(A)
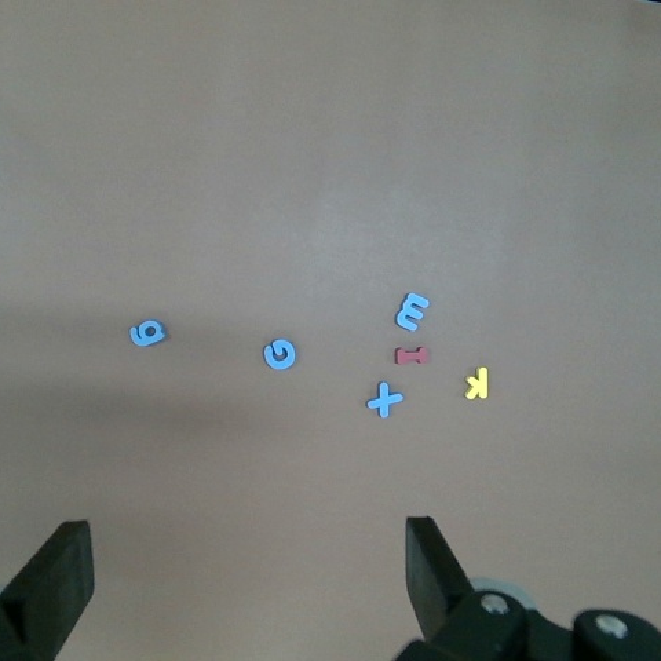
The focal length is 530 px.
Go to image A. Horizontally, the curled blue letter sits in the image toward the left.
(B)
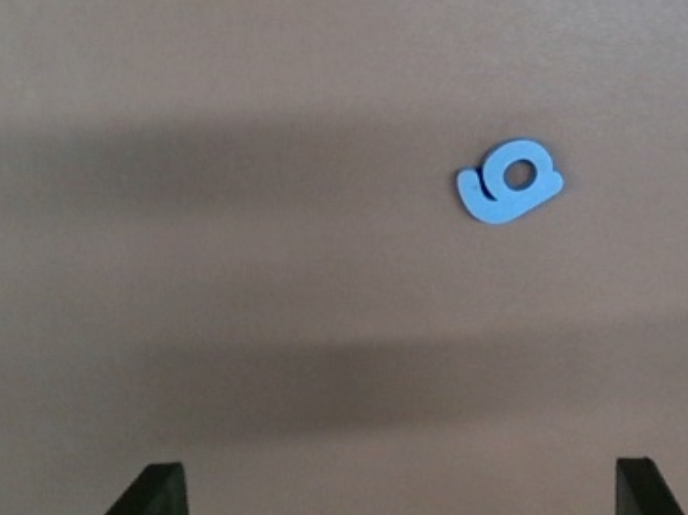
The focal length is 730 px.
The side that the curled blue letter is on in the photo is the right.
